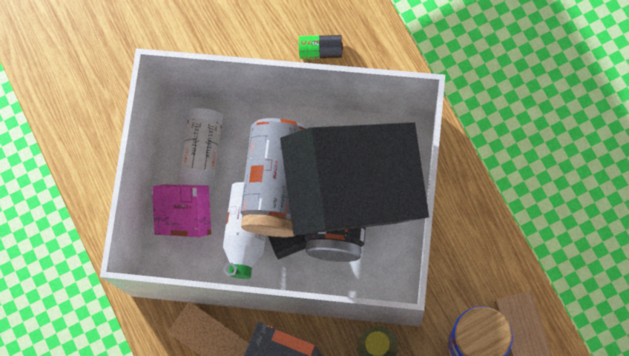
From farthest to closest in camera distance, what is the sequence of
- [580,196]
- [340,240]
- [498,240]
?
[580,196], [498,240], [340,240]

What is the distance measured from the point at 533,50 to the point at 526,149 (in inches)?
8.44

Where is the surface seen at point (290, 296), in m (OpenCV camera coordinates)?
(-0.029, 0.144, 1.370)

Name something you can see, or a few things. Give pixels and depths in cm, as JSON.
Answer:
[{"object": "jar", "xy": [267, 179], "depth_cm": 140.3}]

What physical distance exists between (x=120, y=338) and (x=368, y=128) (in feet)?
3.511

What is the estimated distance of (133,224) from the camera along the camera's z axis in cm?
150.5

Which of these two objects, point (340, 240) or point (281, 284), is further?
point (281, 284)

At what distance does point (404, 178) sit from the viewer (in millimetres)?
1369

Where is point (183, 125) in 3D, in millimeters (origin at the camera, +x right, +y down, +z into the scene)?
(-187, -75, 1608)

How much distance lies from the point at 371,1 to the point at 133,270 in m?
0.517

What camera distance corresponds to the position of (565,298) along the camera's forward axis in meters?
2.205

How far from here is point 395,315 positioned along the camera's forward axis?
143.4 centimetres

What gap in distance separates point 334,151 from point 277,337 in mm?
231

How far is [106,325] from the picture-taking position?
7.385 feet

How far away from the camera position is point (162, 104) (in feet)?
5.287

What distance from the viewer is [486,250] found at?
1539 mm

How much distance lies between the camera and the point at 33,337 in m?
2.255

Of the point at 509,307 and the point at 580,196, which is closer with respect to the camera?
the point at 509,307
